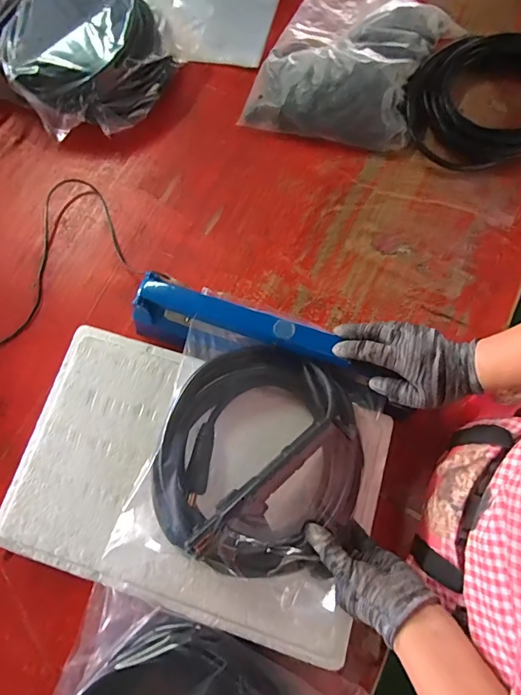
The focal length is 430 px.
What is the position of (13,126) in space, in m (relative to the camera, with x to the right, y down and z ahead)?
(-0.423, -0.379, 0.705)

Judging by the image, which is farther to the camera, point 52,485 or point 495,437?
point 52,485

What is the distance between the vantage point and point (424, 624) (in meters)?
0.364

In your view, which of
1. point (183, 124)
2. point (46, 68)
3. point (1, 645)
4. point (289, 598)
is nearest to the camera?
point (289, 598)

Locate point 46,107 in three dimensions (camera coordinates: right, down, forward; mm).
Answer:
(-336, -376, 649)

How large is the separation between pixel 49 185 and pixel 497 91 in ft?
2.432

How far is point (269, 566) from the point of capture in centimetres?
44.0

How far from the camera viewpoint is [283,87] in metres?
0.692

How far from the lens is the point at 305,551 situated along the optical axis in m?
0.442

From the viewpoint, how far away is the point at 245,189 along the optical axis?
695 millimetres

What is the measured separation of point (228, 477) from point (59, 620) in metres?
0.272

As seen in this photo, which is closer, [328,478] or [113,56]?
[328,478]

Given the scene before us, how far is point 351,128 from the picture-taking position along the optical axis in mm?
678

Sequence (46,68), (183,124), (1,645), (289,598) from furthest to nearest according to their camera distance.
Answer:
1. (183,124)
2. (46,68)
3. (1,645)
4. (289,598)

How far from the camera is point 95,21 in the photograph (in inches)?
24.91

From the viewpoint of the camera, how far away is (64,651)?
507 millimetres

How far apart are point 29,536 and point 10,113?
0.684 meters

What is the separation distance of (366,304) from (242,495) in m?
0.333

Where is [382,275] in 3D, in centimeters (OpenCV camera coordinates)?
(18.0, -10.7, 65.1)

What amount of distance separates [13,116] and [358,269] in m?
0.641

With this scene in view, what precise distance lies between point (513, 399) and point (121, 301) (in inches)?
20.16

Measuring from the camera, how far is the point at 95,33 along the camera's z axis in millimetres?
629

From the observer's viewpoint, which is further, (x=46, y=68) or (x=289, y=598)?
(x=46, y=68)
